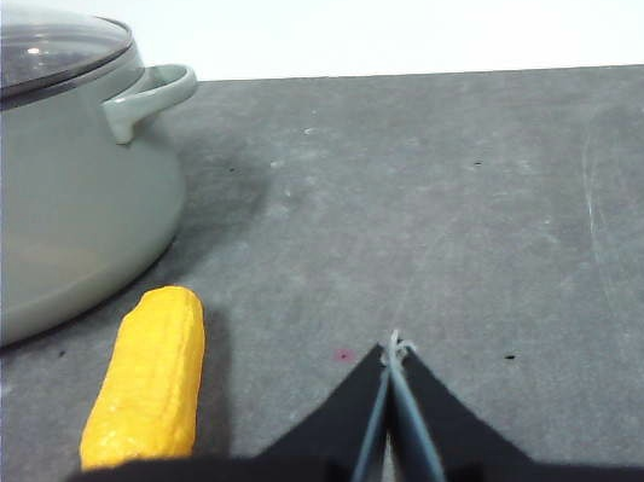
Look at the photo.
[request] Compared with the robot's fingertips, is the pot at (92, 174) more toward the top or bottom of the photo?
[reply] top
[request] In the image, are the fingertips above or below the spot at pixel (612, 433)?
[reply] above
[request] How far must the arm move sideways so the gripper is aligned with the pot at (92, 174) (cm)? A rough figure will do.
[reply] 16cm to the left
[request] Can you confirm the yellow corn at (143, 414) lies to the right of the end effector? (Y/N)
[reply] N
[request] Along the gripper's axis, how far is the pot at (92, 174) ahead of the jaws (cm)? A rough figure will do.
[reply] 18cm
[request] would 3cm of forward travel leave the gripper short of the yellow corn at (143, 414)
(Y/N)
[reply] Y
